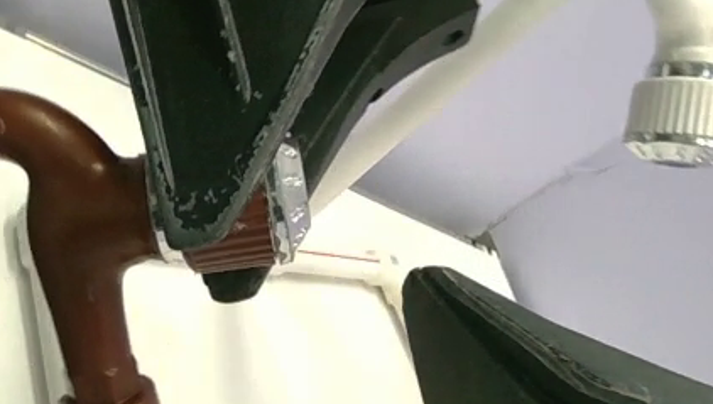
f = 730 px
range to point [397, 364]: 68.8 centimetres
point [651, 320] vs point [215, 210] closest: point [215, 210]
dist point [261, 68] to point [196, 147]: 2.4 centimetres
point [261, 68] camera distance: 16.8 centimetres
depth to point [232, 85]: 16.7 centimetres
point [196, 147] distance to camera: 16.1 centimetres
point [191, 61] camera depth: 16.8 centimetres
